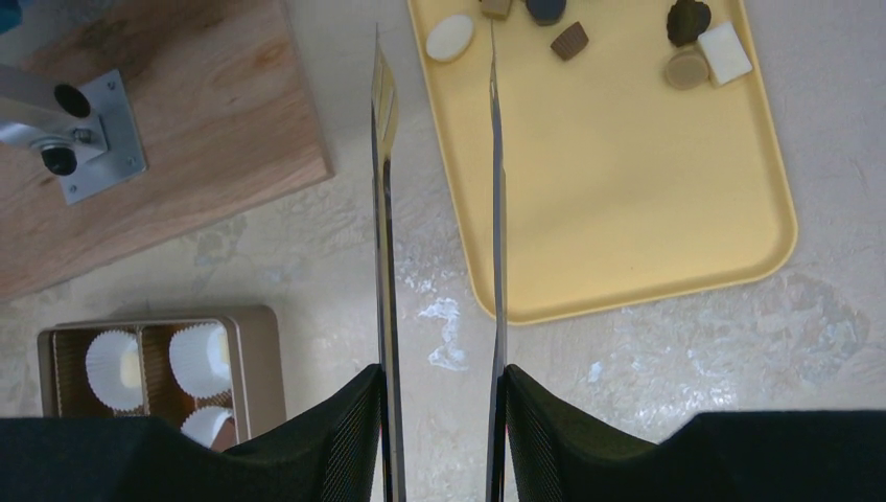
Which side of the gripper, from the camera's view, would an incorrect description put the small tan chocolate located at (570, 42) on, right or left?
left
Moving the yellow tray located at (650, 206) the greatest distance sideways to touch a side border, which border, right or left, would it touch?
left
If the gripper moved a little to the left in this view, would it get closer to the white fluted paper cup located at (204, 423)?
yes
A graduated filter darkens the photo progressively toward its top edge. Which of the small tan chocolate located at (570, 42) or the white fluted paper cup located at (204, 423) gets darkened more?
the small tan chocolate
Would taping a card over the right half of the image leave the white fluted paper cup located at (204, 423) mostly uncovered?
yes
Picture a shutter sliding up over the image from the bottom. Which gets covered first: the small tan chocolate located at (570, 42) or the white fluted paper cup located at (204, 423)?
the white fluted paper cup
